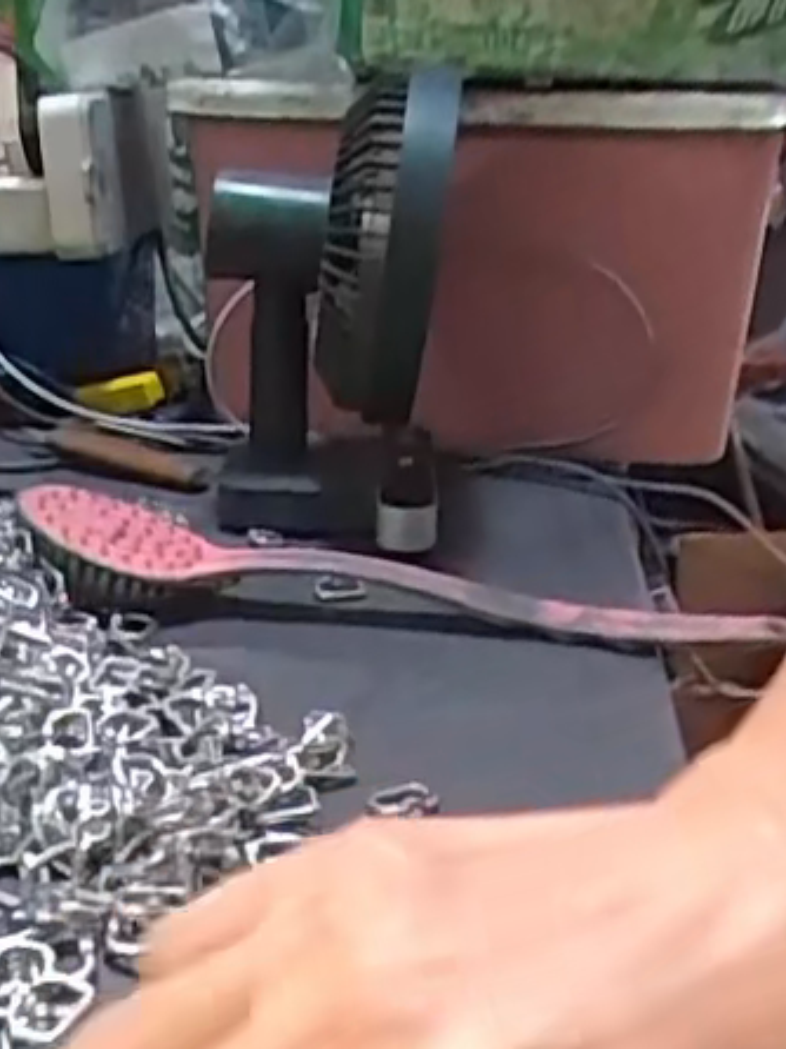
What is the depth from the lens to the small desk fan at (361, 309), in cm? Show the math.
Edges: (379, 77), (352, 543)
Real span across the view ≈ 22.4 cm
Span in pixels = √((379 - 352)² + (543 - 77)²) = 467 px
Focal length ≈ 1370 px
Distance = focal length × real span / span in pixels = 1370 × 22.4 / 467 = 65.7 cm
